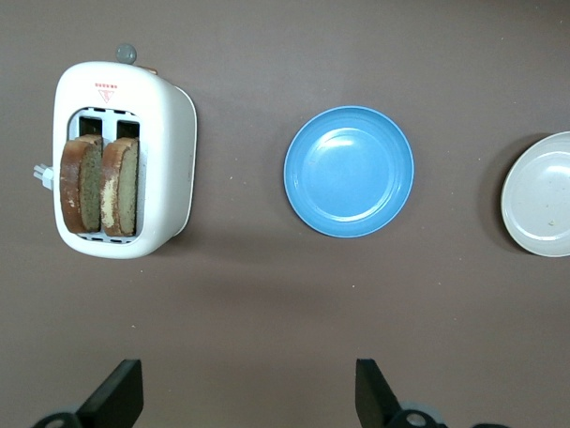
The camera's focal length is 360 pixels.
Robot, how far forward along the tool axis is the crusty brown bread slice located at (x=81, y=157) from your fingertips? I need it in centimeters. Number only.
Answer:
20.9
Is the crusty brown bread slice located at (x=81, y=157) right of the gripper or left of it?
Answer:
left
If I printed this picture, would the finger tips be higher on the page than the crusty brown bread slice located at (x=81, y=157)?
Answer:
no
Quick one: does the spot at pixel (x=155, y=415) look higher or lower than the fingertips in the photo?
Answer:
lower
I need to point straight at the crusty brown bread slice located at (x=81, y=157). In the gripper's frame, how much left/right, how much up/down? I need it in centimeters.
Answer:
18.3 to the left, then 11.6 up
